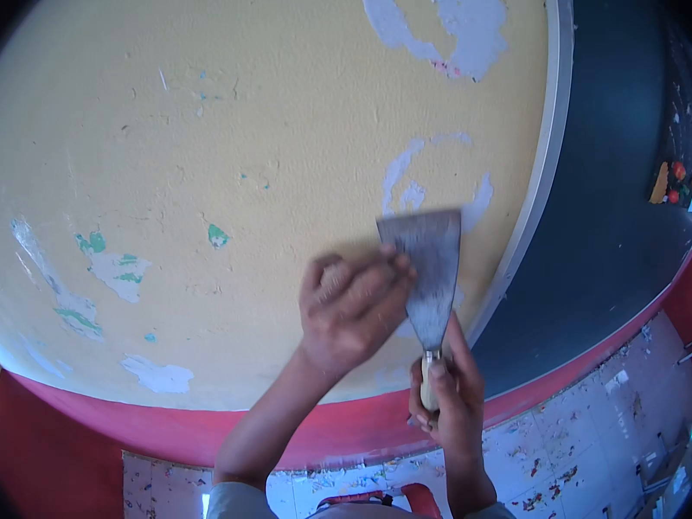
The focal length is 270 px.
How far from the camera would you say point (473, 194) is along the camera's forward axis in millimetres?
206

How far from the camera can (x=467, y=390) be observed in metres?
0.203

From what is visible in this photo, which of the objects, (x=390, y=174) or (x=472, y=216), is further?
(x=472, y=216)

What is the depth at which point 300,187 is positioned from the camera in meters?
0.183

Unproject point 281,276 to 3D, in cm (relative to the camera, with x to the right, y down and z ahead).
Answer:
(-5.7, 1.5, 23.0)

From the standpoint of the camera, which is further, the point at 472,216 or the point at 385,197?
the point at 472,216

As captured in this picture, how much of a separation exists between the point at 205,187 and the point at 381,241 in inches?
5.57

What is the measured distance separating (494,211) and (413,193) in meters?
0.089

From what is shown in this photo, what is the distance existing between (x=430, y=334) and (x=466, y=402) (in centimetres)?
7.3

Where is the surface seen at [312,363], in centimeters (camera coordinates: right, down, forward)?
(-3.1, 9.4, 22.6)

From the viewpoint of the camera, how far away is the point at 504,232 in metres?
0.236

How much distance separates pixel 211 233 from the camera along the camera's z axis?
19.3 centimetres

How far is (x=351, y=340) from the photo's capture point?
17.4cm

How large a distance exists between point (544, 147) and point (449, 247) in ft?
0.393

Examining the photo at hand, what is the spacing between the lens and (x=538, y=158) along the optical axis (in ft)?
0.528

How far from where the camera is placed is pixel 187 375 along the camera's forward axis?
33.0cm

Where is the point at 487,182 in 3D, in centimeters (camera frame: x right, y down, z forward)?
(12.1, -6.8, 19.9)

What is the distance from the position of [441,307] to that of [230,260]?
0.185 m

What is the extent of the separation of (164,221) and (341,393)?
1.277 ft

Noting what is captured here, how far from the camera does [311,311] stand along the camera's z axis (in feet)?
0.607
